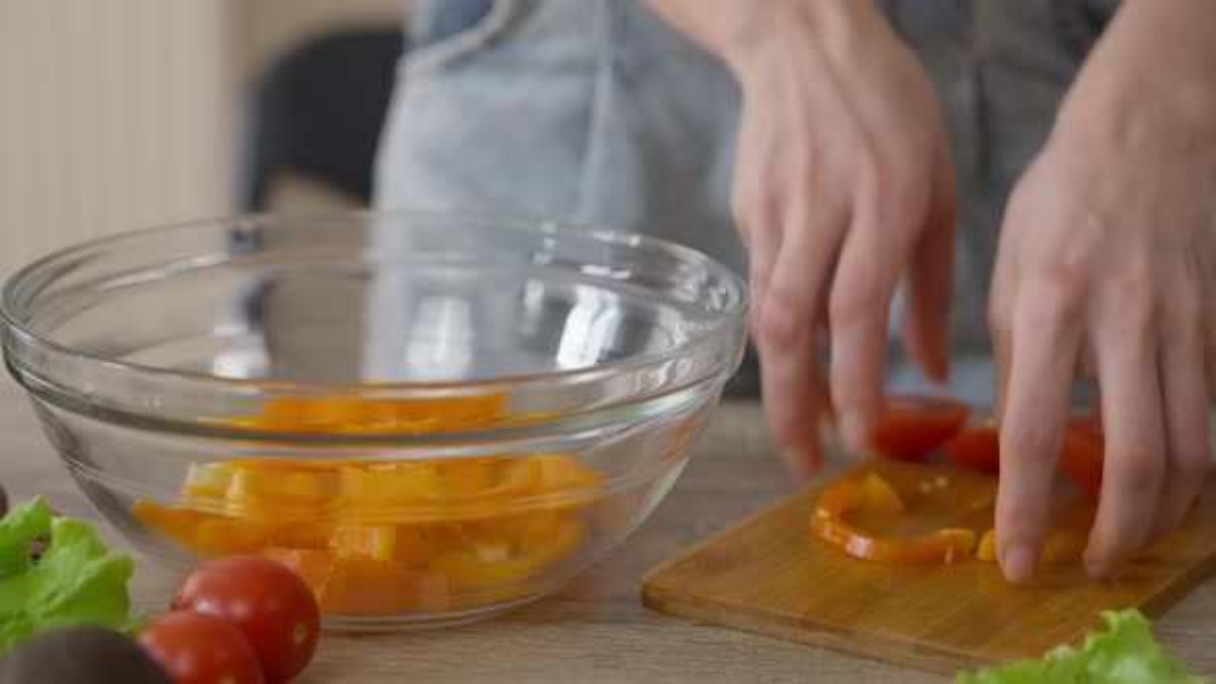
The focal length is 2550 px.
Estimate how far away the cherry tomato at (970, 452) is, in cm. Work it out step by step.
Opposite edges: (941, 449), (999, 448)
True span ≈ 2.2 cm
Apparent span = √((999 − 941)² + (449 − 448)²) = 58 px
Distance = focal length × true span ÷ apparent span = 2550 × 2.2 ÷ 58 = 96.7 cm
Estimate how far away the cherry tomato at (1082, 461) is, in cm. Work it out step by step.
Opposite edges: (1091, 417), (1085, 491)
True span ≈ 2.7 cm
Apparent span = √((1091 − 1085)² + (491 − 417)²) = 74 px
Distance = focal length × true span ÷ apparent span = 2550 × 2.7 ÷ 74 = 93.0 cm
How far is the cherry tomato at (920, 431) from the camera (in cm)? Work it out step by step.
Opposite edges: (875, 425), (965, 425)
True span ≈ 3.4 cm
Apparent span = 965 − 875 = 90 px
Distance = focal length × true span ÷ apparent span = 2550 × 3.4 ÷ 90 = 96.3 cm
